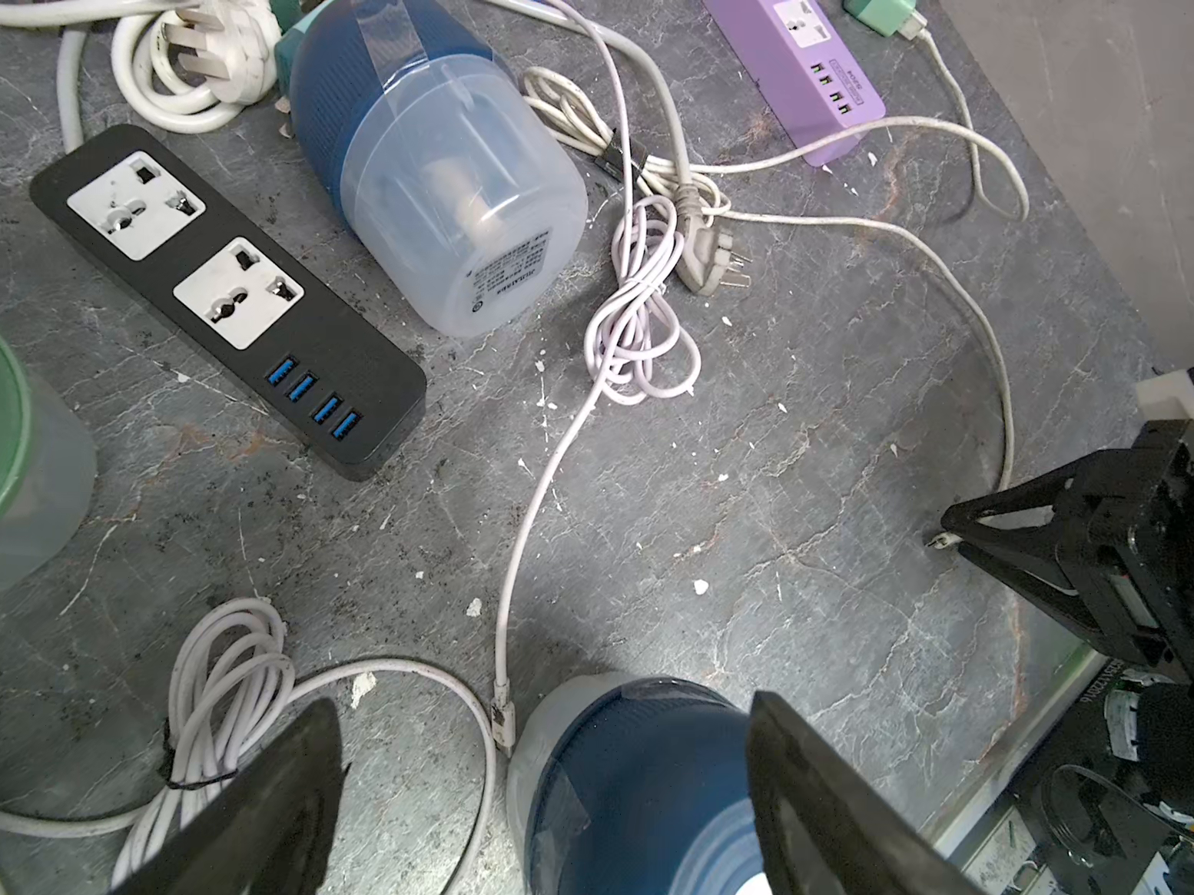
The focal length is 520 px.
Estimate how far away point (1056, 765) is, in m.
0.27
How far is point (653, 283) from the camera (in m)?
0.26
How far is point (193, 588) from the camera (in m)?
0.20
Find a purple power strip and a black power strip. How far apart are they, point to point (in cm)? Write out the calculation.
Purple power strip: pixel (805, 71), depth ~ 32.8 cm
Black power strip: pixel (124, 197), depth ~ 19.8 cm
Gap across the image ~ 35.3 cm
Depth gap = 32.8 - 19.8 = 13.0 cm
Distance = sqrt(gap across the image**2 + depth gap**2) = sqrt(35.3**2 + 13.0**2) = 37.6 cm
